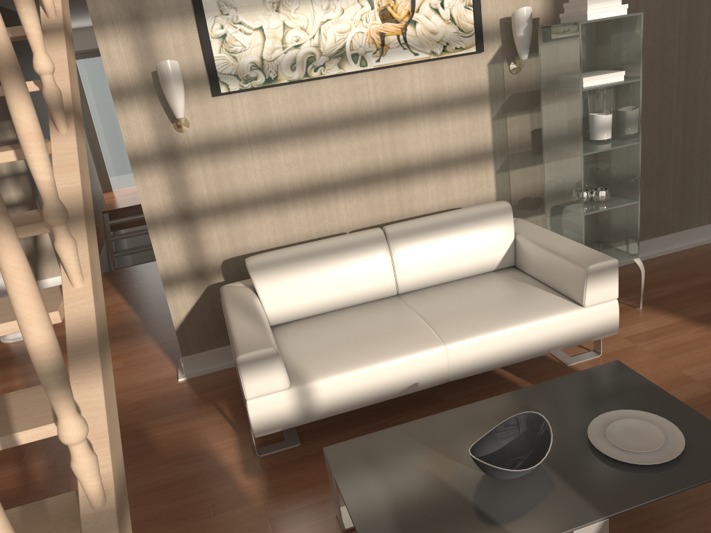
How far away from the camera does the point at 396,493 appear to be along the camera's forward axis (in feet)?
6.48

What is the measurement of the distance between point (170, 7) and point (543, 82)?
6.43 ft

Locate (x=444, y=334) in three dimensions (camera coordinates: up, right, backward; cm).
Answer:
(-31, 40, -276)

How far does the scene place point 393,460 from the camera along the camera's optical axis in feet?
6.99

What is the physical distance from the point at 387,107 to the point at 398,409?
1.65 meters

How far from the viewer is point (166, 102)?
3113 mm

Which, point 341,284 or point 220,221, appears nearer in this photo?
point 341,284

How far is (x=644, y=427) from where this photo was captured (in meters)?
2.09

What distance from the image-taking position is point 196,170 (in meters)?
3.25

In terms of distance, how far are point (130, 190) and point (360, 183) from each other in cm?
700

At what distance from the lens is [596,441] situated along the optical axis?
6.77 feet

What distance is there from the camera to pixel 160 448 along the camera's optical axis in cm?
292

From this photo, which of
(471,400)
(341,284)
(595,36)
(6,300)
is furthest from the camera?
(595,36)

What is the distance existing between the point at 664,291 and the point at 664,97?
1.25 m

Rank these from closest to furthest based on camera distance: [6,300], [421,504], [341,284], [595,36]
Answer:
[6,300] → [421,504] → [341,284] → [595,36]

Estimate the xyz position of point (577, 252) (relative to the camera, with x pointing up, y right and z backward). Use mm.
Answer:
(65, 1057, -2934)

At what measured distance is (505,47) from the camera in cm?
352

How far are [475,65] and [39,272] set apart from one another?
13.3 feet

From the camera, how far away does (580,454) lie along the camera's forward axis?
2022 mm

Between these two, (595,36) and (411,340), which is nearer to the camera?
(411,340)

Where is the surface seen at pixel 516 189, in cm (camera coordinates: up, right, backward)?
(48, 100, -382)

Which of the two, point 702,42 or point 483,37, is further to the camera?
point 702,42

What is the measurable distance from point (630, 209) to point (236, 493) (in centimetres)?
253
